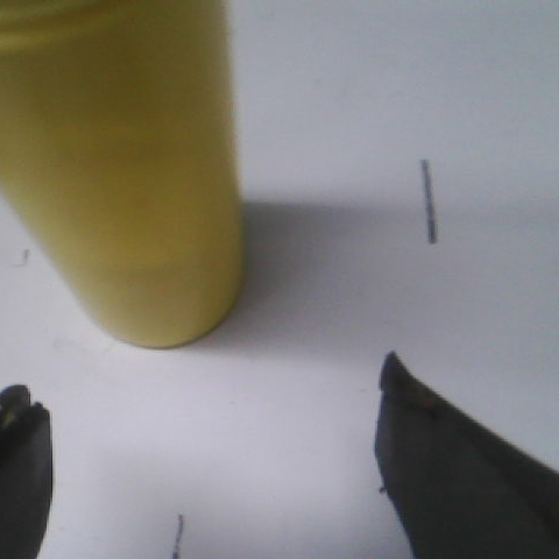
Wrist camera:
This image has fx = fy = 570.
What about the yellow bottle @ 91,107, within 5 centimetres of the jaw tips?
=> nope
